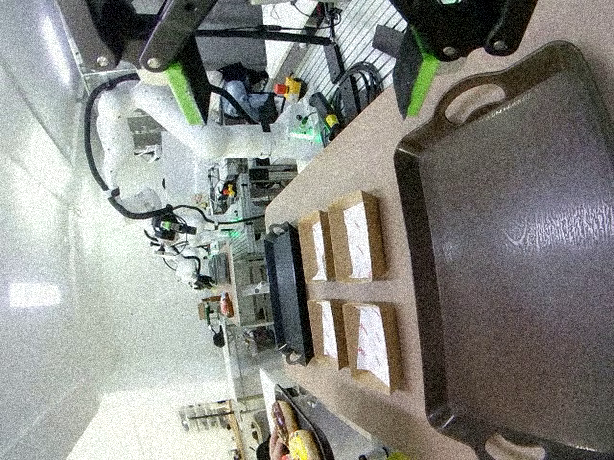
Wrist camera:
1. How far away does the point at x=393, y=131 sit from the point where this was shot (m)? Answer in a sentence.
The camera sees the point at x=393, y=131 at a depth of 0.48 m.
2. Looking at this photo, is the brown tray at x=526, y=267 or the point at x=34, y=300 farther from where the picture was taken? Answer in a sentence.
Of the brown tray at x=526, y=267 and the point at x=34, y=300, the one sitting further away is the point at x=34, y=300.
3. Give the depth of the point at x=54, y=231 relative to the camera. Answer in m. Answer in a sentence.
The point at x=54, y=231 is at a depth of 2.93 m.
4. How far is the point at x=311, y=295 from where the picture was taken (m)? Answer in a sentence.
In camera coordinates, the point at x=311, y=295 has a depth of 0.84 m.
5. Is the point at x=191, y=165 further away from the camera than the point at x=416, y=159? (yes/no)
Yes.
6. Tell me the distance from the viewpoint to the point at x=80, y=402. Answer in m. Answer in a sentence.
The camera is separated from the point at x=80, y=402 by 2.87 m.
